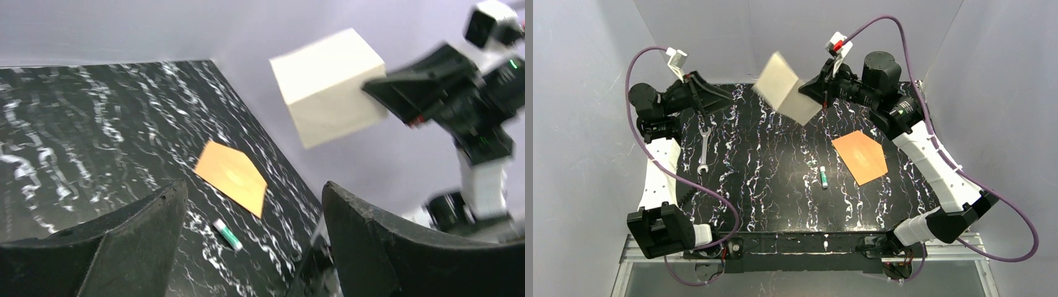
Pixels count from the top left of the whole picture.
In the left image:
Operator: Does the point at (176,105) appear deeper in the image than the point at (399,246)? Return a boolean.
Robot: true
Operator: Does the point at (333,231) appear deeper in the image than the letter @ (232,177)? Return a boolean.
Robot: false
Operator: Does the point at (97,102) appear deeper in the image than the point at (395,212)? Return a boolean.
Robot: false
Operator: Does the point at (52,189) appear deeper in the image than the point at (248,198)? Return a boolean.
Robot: false
